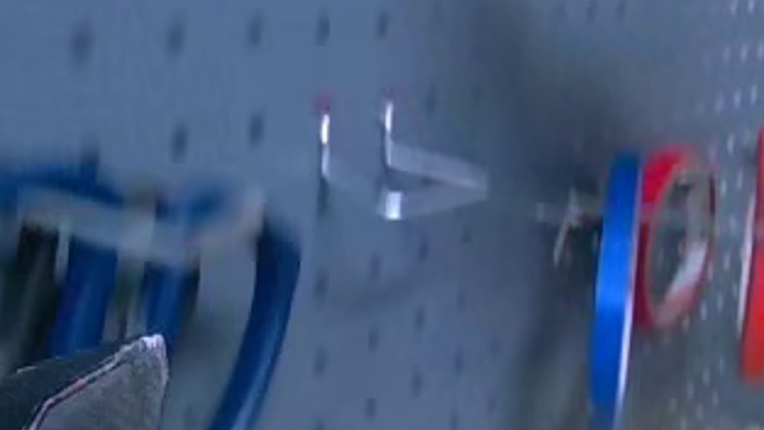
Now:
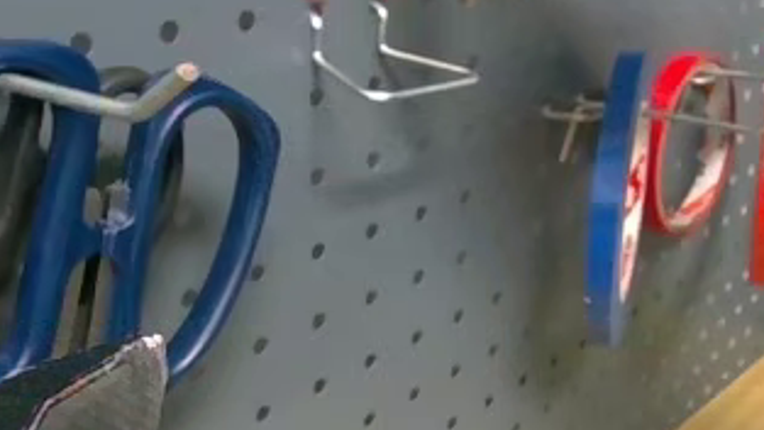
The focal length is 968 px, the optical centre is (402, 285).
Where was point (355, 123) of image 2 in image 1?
[358, 231]
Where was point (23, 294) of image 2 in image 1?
hidden
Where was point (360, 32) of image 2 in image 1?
[366, 138]
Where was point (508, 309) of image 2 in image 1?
[503, 411]
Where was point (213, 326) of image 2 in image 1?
out of view
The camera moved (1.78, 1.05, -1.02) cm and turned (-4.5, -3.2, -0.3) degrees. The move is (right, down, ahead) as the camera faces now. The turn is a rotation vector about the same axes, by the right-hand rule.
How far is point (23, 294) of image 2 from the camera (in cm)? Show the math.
Same point in image 1: hidden, so can't triangulate
Depth ≈ 19.2 cm
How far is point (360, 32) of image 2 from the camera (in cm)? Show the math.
Same point in image 1: (366, 138)
Lens distortion: small
Without the rotation = (366, 138) rotated by (4.5, 3.2, 0.3) degrees = (421, 59)
Shift in x = 421 − 360 = 61 px
Pixels from centre = 421 − 402 = 19 px
Depth = (focal length × move right − pixels from centre × move ahead) ÷ shift = (968 × 1.78 − 19 × (-1.02)) ÷ 61 = (1723.04 − (-19.38)) ÷ 61 = 1742.42 ÷ 61 = 28.6 cm
